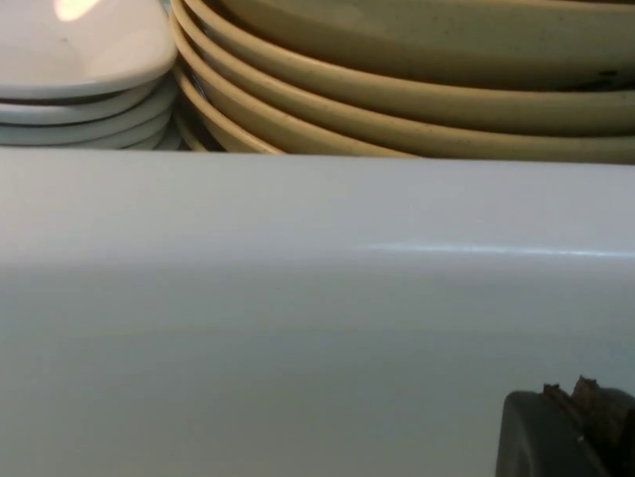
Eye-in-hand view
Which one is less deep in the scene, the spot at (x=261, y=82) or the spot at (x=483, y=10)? spot at (x=483, y=10)
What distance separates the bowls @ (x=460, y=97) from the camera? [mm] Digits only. 193
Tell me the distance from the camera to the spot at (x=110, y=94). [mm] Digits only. 241
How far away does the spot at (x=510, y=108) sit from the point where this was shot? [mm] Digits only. 192
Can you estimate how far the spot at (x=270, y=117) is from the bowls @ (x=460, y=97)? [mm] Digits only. 58
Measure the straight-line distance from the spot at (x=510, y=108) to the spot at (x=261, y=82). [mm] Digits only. 74
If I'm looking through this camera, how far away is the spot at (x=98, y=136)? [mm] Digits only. 235
